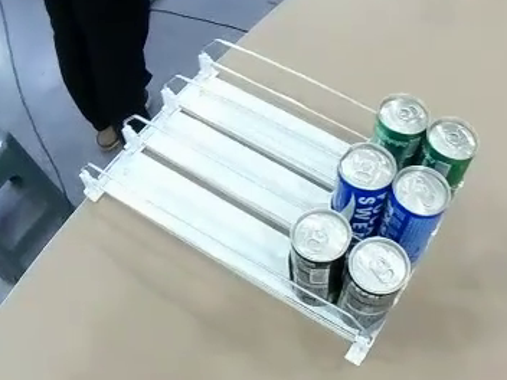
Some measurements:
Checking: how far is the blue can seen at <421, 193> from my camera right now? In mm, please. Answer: Looks like 448 millimeters.
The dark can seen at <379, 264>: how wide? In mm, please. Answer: About 48 millimeters, judging by the image.
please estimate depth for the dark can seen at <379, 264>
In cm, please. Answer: Maybe 43.4 centimeters.
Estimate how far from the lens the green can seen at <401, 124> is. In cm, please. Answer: It's 48.3 centimeters away.
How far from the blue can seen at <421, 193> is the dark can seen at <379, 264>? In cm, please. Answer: About 7.5 centimeters.
